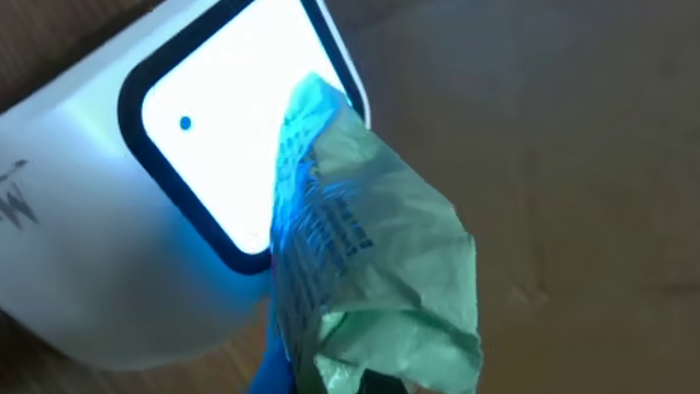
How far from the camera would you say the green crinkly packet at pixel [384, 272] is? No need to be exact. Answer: Approx. 8 cm
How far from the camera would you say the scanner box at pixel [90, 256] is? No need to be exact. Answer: Approx. 12 cm
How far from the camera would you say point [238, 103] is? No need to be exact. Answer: Approx. 14 cm
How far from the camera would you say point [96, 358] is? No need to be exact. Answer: Approx. 15 cm
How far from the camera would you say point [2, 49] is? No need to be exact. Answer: Approx. 17 cm
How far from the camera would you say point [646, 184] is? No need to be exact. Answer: Approx. 19 cm
